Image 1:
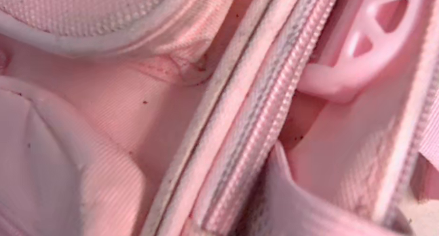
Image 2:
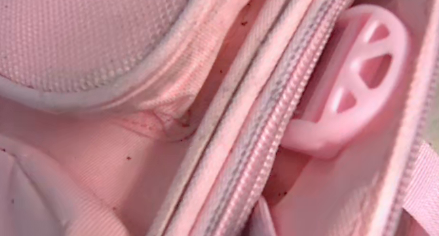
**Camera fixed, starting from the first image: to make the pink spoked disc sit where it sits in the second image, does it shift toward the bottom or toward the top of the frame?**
toward the bottom

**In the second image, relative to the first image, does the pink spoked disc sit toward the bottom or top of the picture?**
bottom

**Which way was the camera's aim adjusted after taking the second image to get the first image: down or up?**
down

